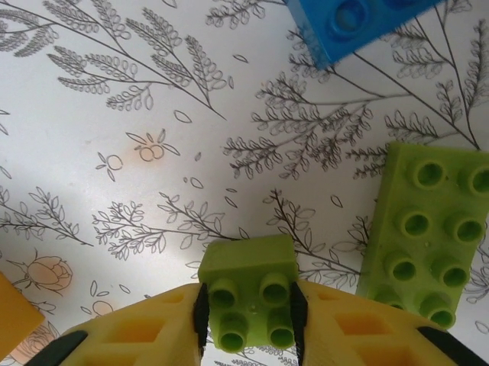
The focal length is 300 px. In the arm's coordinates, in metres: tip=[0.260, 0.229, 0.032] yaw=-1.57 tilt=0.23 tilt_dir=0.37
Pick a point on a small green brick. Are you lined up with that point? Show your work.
Small green brick: pixel (248, 274)
Going straight down, the gripper lands at: (250, 296)
Gap right in the picture ≈ 0.000 m
Gap up in the picture ≈ 0.009 m
Picture right, in the arm's axes = (cos(yaw), sin(yaw)) = (cos(-1.57), sin(-1.57)) = (0.001, -1.000)
Picture up, in the arm's axes = (-sin(yaw), cos(yaw)) = (1.000, 0.001)
Move = gap right * picture right + gap up * picture up = 0.000 * (0.001, -1.000) + 0.009 * (1.000, 0.001) = (0.009, 0.000) m
Goal = tip + move = (0.260, 0.229) + (0.009, 0.000) = (0.269, 0.229) m
Length of the move = sqrt(0.009^2 + 0.000^2) = 0.009 m
Lined up (within 0.02 m)? 0.009 < 0.02, so yes
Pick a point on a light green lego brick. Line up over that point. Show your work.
Light green lego brick: pixel (429, 228)
Going straight down, the gripper lands at: (250, 296)
Gap right in the picture ≈ 0.055 m
Gap up in the picture ≈ 0.021 m
Picture right, in the arm's axes = (cos(yaw), sin(yaw)) = (cos(-1.57), sin(-1.57)) = (0.001, -1.000)
Picture up, in the arm's axes = (-sin(yaw), cos(yaw)) = (1.000, 0.001)
Move = gap right * picture right + gap up * picture up = 0.055 * (0.001, -1.000) + 0.021 * (1.000, 0.001) = (0.021, -0.055) m
Goal = tip + move = (0.260, 0.229) + (0.021, -0.055) = (0.281, 0.174) m
Length of the move = sqrt(0.021^2 + (-0.055)^2) = 0.059 m
Lined up before moving (within 0.02 m)? 0.059 >= 0.02, so no
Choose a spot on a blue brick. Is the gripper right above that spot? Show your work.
Blue brick: pixel (337, 27)
Going straight down, the gripper lands at: (250, 296)
Gap right in the picture ≈ 0.023 m
Gap up in the picture ≈ 0.076 m
Picture right, in the arm's axes = (cos(yaw), sin(yaw)) = (cos(-1.57), sin(-1.57)) = (0.001, -1.000)
Picture up, in the arm's axes = (-sin(yaw), cos(yaw)) = (1.000, 0.001)
Move = gap right * picture right + gap up * picture up = 0.023 * (0.001, -1.000) + 0.076 * (1.000, 0.001) = (0.076, -0.023) m
Goal = tip + move = (0.260, 0.229) + (0.076, -0.023) = (0.336, 0.206) m
Length of the move = sqrt(0.076^2 + (-0.023)^2) = 0.079 m
Lined up (within 0.02 m)? 0.079 >= 0.02, so no
